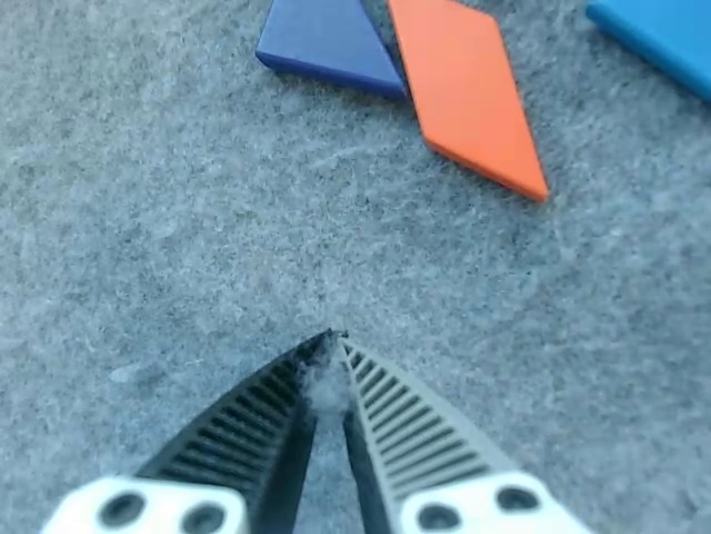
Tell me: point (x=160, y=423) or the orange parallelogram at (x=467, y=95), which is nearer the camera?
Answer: The orange parallelogram at (x=467, y=95) is the nearer one.
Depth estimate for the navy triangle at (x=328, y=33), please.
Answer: I'd say 13.8 centimetres.
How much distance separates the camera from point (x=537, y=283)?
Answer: I'd say 12.8 centimetres.
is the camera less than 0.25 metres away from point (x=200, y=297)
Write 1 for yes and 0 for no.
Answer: 1
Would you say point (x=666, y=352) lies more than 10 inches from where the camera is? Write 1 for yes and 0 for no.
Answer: 0
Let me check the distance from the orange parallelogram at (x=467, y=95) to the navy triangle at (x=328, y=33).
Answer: Close to 4.3 centimetres.
